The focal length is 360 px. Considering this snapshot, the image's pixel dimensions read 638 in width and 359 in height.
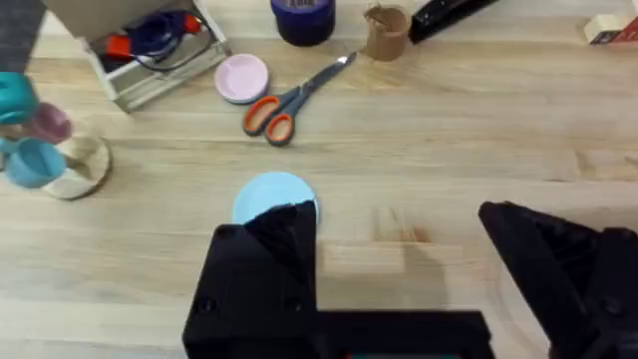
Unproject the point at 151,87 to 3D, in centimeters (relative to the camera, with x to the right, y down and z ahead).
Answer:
(-24.9, -14.4, 54.7)

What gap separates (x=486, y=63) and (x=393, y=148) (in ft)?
0.672

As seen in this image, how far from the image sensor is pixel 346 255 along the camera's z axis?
0.471 meters

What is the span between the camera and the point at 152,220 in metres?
0.495

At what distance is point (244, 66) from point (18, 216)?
0.382 m

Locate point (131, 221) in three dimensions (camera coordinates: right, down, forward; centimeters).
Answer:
(-25.3, 5.3, 49.6)

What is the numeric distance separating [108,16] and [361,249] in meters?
0.485

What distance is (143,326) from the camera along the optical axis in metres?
0.454

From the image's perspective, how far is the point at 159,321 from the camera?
17.92 inches

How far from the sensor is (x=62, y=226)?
49.7 cm

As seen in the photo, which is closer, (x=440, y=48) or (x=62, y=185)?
(x=62, y=185)

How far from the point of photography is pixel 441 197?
49.0cm

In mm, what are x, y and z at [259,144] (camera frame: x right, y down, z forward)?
(-82, -56, 525)

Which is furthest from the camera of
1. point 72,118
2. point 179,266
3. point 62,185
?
point 72,118

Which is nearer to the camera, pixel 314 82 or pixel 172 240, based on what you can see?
pixel 172 240

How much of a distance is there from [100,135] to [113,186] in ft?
0.290

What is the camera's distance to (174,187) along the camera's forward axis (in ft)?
1.669

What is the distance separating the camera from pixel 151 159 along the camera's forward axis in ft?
1.719

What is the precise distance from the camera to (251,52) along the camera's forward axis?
1.892 feet

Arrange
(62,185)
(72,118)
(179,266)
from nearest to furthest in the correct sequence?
(179,266) → (62,185) → (72,118)

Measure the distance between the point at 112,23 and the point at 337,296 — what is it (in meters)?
0.503

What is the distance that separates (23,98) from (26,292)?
0.251m
